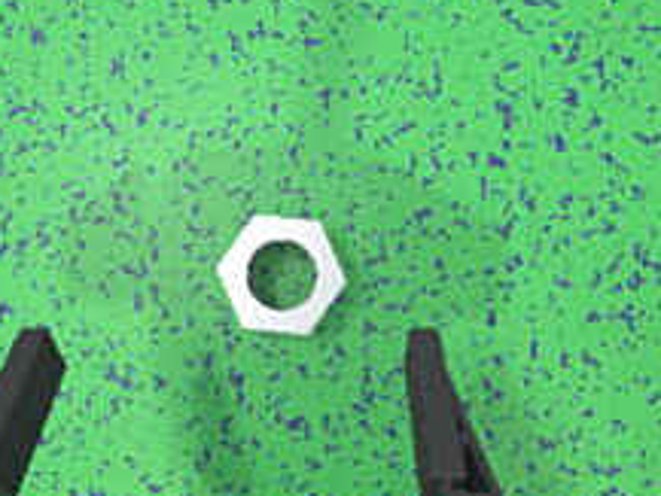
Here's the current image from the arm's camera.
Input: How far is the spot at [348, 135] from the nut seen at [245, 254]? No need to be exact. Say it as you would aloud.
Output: five centimetres
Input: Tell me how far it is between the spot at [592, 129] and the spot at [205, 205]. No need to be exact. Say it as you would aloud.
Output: twelve centimetres
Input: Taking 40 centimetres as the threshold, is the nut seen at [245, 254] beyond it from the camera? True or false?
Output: false
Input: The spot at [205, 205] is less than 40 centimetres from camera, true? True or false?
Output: true
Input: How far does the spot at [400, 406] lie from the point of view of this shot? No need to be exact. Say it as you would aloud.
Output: eighteen centimetres
